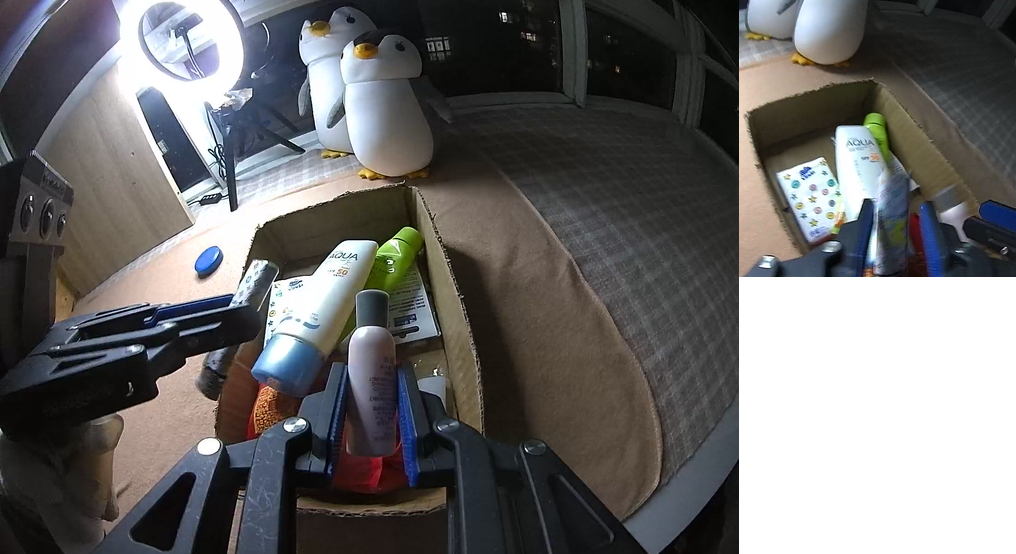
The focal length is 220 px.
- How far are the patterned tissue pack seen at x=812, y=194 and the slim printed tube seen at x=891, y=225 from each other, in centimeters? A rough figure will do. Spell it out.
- ten centimetres
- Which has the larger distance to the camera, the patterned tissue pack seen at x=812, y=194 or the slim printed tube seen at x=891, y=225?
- the patterned tissue pack
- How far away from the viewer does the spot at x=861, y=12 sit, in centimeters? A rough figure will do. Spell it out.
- thirty centimetres
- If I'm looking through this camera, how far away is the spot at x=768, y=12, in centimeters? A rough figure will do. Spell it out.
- thirty-one centimetres
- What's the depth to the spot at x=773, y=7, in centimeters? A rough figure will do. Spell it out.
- thirty centimetres
